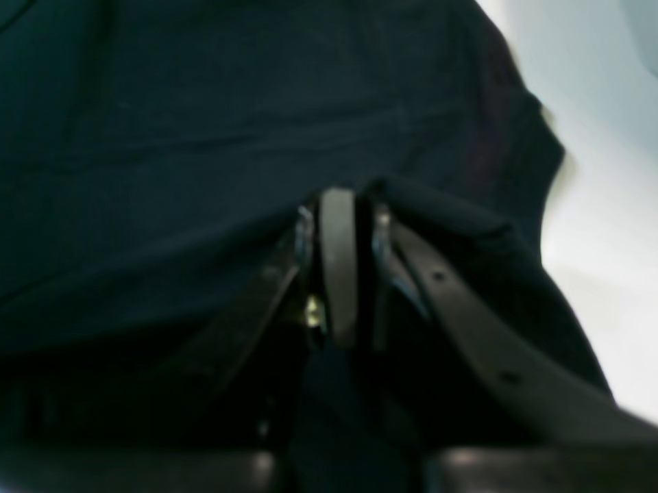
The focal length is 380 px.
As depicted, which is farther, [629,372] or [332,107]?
[332,107]

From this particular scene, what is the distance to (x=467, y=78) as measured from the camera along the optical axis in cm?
20.6

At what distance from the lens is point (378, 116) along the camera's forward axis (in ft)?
0.684

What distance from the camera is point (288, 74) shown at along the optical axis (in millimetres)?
224

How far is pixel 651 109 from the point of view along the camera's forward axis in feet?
0.607

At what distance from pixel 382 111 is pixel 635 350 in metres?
0.169

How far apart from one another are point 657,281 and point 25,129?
34.9 cm

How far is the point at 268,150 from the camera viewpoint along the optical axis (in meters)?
0.198

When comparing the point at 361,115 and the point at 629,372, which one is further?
the point at 361,115

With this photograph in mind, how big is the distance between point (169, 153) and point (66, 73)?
10.9 cm

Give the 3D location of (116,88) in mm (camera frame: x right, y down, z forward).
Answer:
(-129, -96, 238)

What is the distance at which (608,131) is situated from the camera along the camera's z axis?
185 millimetres

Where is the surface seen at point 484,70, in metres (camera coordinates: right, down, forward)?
(0.087, -0.099, 0.205)

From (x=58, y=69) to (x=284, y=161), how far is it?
16.7cm

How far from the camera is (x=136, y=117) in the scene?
0.224 meters

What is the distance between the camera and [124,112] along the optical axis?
0.229 m

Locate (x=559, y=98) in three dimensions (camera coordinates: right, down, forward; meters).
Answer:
(0.126, -0.081, 0.195)

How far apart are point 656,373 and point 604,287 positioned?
0.040 metres

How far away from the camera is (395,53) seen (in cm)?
21.9

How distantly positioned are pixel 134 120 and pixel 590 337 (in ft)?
0.852
